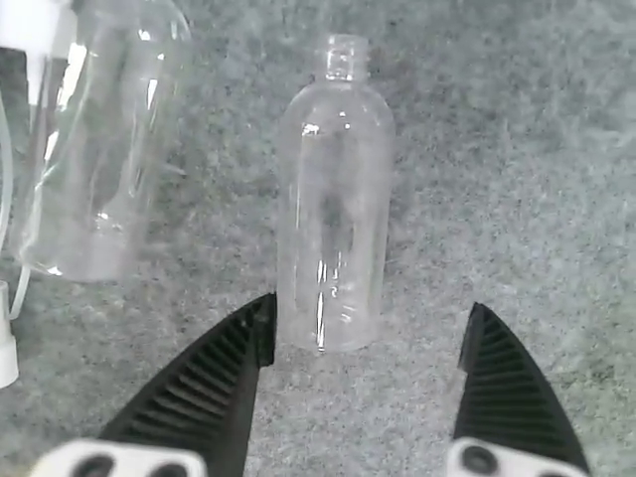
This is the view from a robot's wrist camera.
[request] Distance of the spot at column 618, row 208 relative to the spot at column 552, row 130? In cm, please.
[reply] 5.3 centimeters
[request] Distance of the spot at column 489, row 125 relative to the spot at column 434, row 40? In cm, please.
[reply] 4.2 centimeters
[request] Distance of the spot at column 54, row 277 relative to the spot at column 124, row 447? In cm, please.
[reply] 13.6 centimeters
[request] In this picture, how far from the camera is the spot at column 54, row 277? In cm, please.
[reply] 18.4 centimeters
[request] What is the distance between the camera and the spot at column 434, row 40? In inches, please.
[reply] 7.0 inches
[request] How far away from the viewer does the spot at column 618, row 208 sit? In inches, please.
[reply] 8.3 inches
